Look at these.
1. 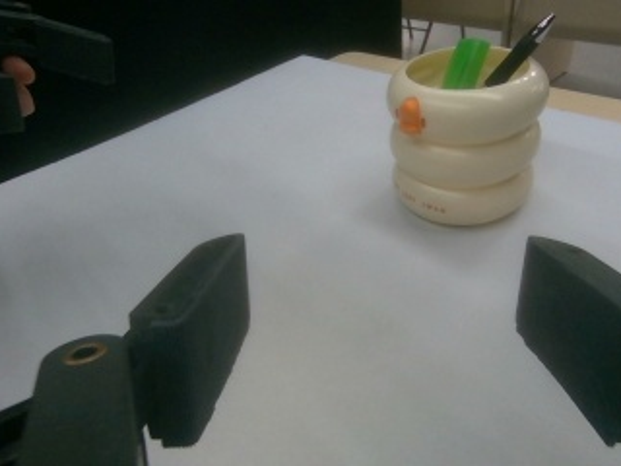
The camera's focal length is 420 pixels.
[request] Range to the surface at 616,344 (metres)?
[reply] 0.066 m
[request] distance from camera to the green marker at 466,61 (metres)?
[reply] 0.276 m
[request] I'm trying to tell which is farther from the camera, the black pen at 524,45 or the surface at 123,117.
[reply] The surface at 123,117
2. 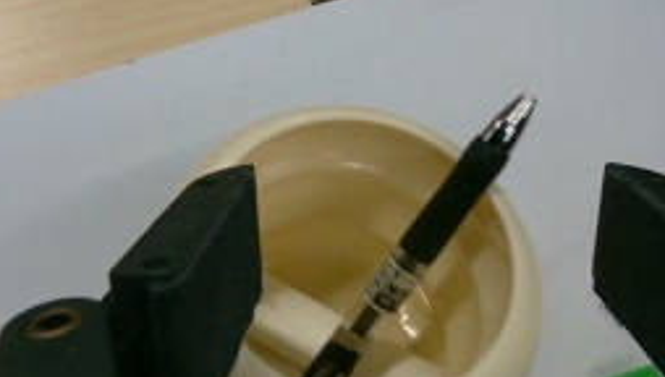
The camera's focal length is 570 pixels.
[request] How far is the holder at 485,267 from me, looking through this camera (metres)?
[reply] 0.154 m
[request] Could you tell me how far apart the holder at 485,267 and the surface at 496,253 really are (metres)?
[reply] 0.006 m
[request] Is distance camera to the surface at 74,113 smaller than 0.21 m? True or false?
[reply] False
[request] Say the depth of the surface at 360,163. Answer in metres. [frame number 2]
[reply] 0.174 m
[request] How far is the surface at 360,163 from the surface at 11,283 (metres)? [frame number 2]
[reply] 0.142 m
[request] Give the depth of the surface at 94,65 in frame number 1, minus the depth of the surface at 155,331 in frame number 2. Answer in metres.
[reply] 0.177 m
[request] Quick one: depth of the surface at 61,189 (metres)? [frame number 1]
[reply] 0.440 m
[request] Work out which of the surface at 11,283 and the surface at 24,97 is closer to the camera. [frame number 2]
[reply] The surface at 11,283
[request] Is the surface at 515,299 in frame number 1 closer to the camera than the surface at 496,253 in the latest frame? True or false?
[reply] False
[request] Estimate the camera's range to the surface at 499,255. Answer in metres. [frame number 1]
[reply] 0.268 m
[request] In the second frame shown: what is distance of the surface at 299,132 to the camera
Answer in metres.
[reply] 0.162 m
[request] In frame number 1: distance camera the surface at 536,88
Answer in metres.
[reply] 0.239 m
